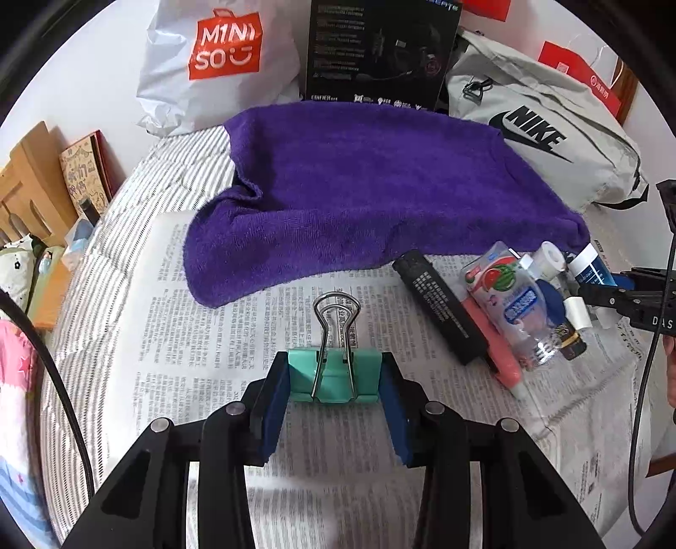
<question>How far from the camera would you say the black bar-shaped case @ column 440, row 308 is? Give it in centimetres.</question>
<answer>About 14.4 cm</answer>
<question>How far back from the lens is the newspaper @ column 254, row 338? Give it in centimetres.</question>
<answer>About 13.8 cm</answer>
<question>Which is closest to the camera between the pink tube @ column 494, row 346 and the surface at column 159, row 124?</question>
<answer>The pink tube @ column 494, row 346</answer>
